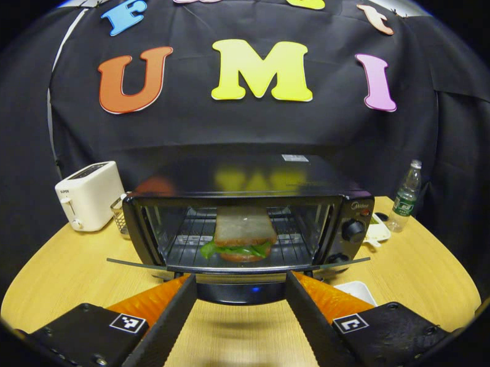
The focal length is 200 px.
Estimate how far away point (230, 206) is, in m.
0.212
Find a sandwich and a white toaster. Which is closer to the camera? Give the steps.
Sandwich: at (245, 235), depth ≈ 28.4 cm
White toaster: at (89, 191), depth ≈ 35.7 cm
Compare the depths: 28.4 < 35.7
Closer: sandwich
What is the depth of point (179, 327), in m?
0.089
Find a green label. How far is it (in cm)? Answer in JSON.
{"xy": [403, 204], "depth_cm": 35.2}
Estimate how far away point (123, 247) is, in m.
0.355
